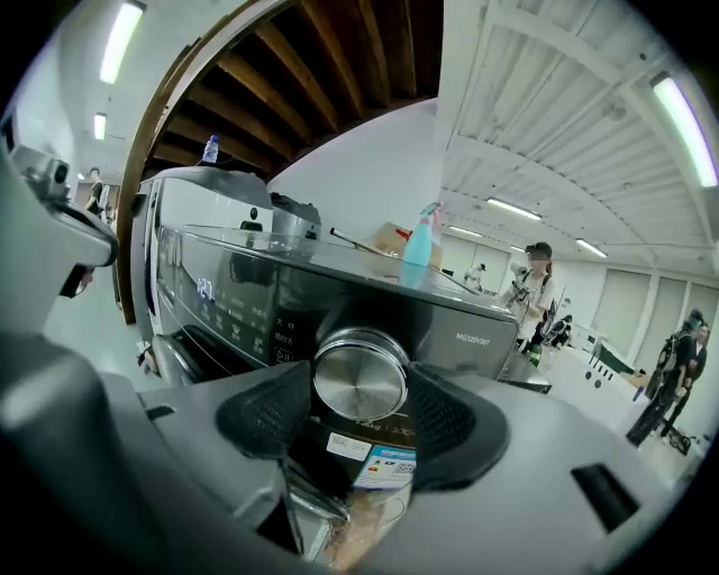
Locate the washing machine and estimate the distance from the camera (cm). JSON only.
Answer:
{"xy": [338, 266], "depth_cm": 11.5}

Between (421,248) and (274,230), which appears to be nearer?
(421,248)

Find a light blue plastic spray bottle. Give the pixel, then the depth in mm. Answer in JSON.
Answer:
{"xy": [418, 238], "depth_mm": 482}

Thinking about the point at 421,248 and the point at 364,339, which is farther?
the point at 421,248

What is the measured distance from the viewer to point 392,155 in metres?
1.384

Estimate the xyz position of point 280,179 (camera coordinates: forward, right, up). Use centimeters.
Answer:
(159.0, -87.8, 112.1)

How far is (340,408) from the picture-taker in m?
0.103

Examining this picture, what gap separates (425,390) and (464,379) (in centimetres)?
2.0

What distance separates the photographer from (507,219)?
3.472 metres

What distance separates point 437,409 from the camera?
63 mm

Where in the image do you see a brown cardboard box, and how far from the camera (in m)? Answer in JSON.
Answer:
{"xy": [388, 238], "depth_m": 1.398}

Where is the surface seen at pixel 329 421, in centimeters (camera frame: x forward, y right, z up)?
(12.3, -2.7, -12.2)

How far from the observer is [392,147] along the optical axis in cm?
136.0

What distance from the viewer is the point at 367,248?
93.0 centimetres

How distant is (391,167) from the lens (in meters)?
1.419

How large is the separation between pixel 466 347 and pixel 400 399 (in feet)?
0.183

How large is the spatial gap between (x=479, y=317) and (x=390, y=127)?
194.0 centimetres

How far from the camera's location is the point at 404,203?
1.509 meters

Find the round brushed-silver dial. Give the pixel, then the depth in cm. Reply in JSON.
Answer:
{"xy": [360, 377], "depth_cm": 9.6}

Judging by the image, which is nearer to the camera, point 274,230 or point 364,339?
point 364,339

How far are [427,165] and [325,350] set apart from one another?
1888 millimetres
